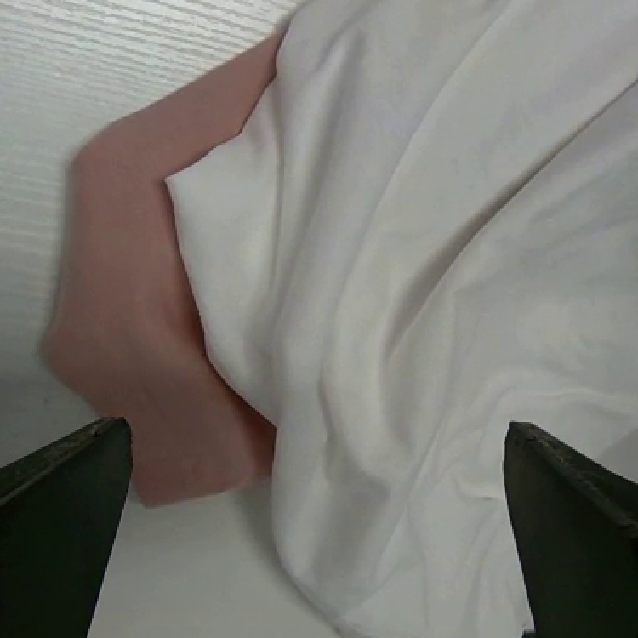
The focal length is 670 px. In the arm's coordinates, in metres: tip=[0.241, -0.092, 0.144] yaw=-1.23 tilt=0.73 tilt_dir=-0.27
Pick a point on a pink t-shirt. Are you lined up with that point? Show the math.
Pink t-shirt: pixel (147, 337)
Spot straight below the gripper: (185, 321)
Gap right in the picture ≈ -0.014 m
Gap up in the picture ≈ -0.006 m
Picture right, in the arm's axes = (cos(yaw), sin(yaw)) = (cos(-1.23), sin(-1.23)) = (0.334, -0.942)
Picture up, in the arm's axes = (-sin(yaw), cos(yaw)) = (0.942, 0.334)
Move = gap right · picture right + gap up · picture up = -0.014 · (0.334, -0.942) + (-0.006) · (0.942, 0.334) = (-0.010, 0.011) m
New position = tip + move = (0.241, -0.092) + (-0.010, 0.011) = (0.231, -0.081) m
Distance to move = √((-0.010)² + 0.011²) = 0.015 m
Lined up (within 0.02 m)? 0.015 < 0.02, so yes
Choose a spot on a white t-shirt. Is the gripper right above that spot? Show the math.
White t-shirt: pixel (487, 252)
Spot straight below the gripper: (185, 321)
Gap right in the picture ≈ 0.106 m
Gap up in the picture ≈ 0.023 m
Picture right, in the arm's axes = (cos(yaw), sin(yaw)) = (cos(-1.23), sin(-1.23)) = (0.334, -0.942)
Picture up, in the arm's axes = (-sin(yaw), cos(yaw)) = (0.942, 0.334)
Move = gap right · picture right + gap up · picture up = 0.106 · (0.334, -0.942) + 0.023 · (0.942, 0.334) = (0.057, -0.092) m
New position = tip + move = (0.241, -0.092) + (0.057, -0.092) = (0.298, -0.184) m
Distance to move = √(0.057² + (-0.092)²) = 0.108 m
Lined up (within 0.02 m)? 0.108 ≥ 0.02, so no
